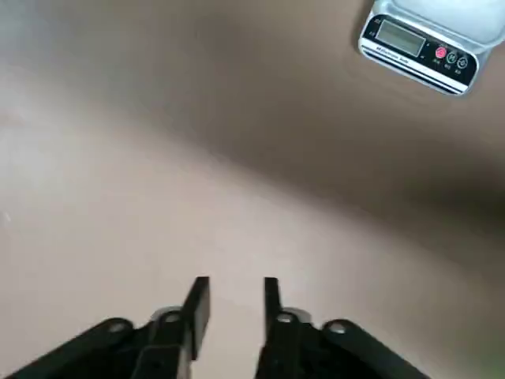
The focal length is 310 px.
Q: Is the red button located at the right of the gripper, in this picture? Answer yes or no.
A: Yes.
Q: How much approach distance remains between the fingertips and the red button? Measure in meters.
A: About 0.225 m.
